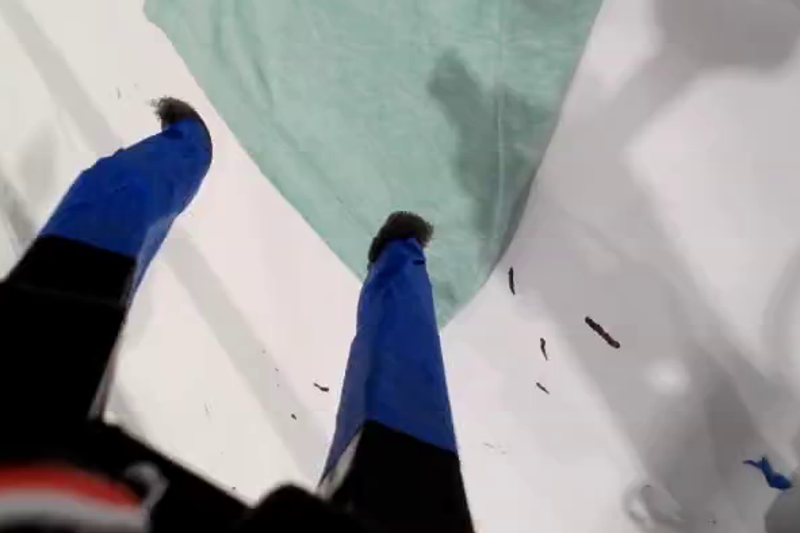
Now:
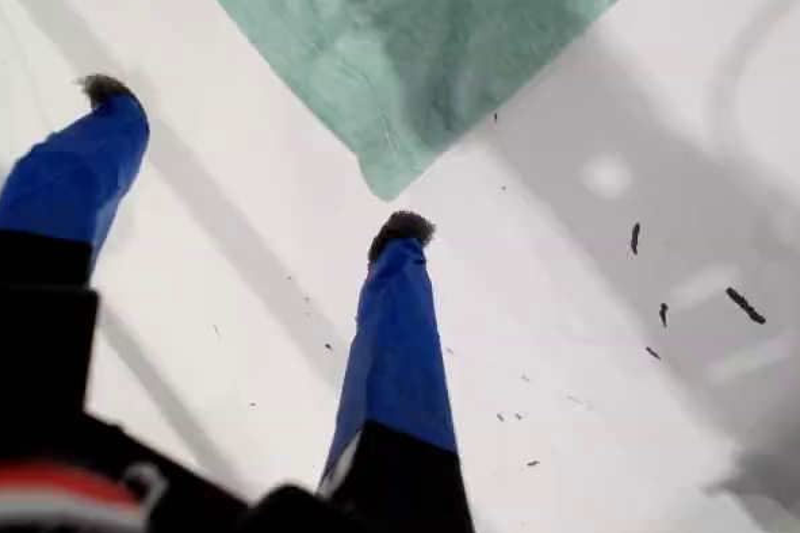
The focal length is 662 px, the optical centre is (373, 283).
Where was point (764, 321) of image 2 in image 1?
[618, 345]
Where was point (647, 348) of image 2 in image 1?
[537, 383]
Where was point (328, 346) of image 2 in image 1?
[294, 418]
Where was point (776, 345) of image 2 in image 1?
[631, 368]
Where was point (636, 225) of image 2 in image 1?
[512, 268]
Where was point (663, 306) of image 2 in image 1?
[542, 340]
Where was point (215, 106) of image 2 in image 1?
[216, 205]
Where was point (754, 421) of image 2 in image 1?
[630, 448]
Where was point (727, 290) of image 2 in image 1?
[585, 319]
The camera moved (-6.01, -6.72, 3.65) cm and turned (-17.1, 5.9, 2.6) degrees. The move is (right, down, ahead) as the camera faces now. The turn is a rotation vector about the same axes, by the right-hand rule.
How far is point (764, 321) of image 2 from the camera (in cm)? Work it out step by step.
Same point in image 1: (618, 345)
Lens distortion: small
With the camera's turn undone = (618, 345) rotated by (17.1, -5.9, -2.6) degrees = (545, 137)
Disparity in x = 545 − 764 = -219 px
Pixels from centre = 545 − 373 = 172 px
Depth = (focal length × move right − pixels from centre × move ahead) ÷ disparity = (662 × (-6.01) − 172 × 3.65) ÷ (-219) = (-3978.62 − 627.8) ÷ (-219) = -4606.42 ÷ (-219) = 21.0 cm
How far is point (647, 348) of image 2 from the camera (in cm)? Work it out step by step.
Same point in image 1: (537, 383)
Lens distortion: small
With the camera's turn undone = (537, 383) rotated by (17.1, -5.9, -2.6) degrees = (466, 178)
Disparity in x = 466 − 647 = -181 px
Pixels from centre = 466 − 373 = 93 px
Depth = (focal length × move right − pixels from centre × move ahead) ÷ disparity = (662 × (-6.01) − 93 × 3.65) ÷ (-181) = (-3978.62 − 339.45) ÷ (-181) = -4318.07 ÷ (-181) = 23.9 cm
